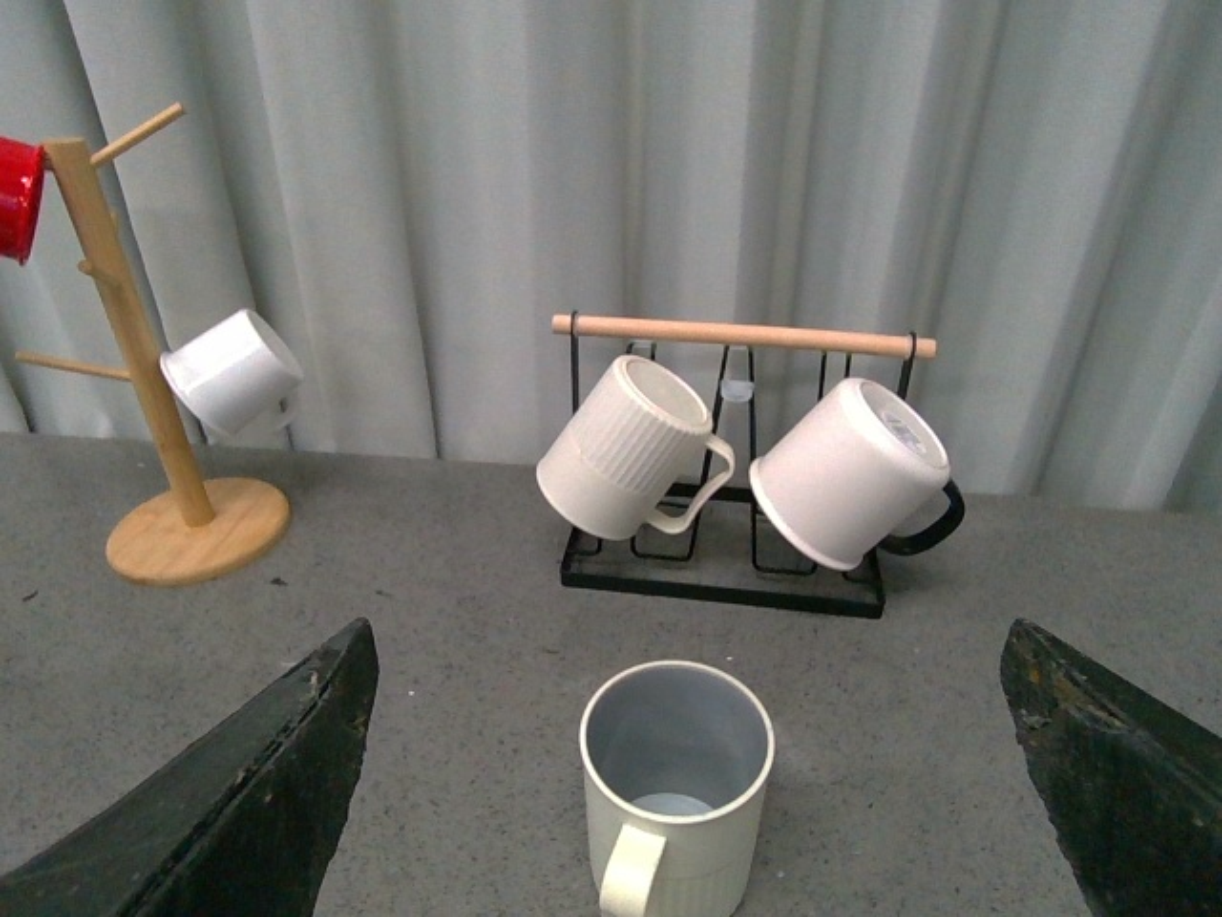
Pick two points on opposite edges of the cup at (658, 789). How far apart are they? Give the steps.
Real span ≈ 7.3 cm
Opposite edges: (585, 789), (766, 789)
Span in pixels = 766 − 585 = 181 px
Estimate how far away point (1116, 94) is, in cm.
49.8
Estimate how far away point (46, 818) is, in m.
0.387
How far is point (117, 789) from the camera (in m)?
0.402
